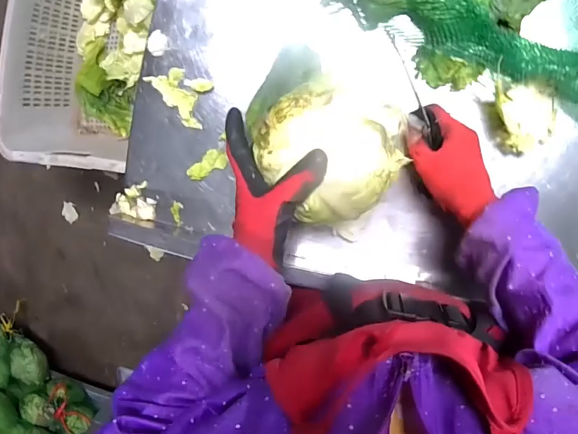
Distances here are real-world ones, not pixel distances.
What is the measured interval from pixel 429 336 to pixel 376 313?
0.427ft

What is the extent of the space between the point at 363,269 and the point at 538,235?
21.8 centimetres

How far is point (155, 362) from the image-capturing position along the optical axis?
14.50 inches

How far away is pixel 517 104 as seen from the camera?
429 millimetres

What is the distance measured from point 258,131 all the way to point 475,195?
0.220 metres

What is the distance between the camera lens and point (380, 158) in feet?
1.249

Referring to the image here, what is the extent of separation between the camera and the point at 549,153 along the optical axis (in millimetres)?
447

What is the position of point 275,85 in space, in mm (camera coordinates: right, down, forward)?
(-16, -136, 440)

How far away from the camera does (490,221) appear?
35.9 cm

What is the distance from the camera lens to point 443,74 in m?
0.449

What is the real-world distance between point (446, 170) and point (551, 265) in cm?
13.9

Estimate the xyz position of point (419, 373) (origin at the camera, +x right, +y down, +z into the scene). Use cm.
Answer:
(8.0, 10.2, 25.8)

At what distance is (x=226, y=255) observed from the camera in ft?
1.201

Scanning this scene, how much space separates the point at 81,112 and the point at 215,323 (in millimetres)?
841

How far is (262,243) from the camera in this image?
15.12 inches

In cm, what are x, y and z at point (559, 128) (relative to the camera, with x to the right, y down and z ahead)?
(32.1, -10.1, 43.6)

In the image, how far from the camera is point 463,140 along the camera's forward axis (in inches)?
16.09
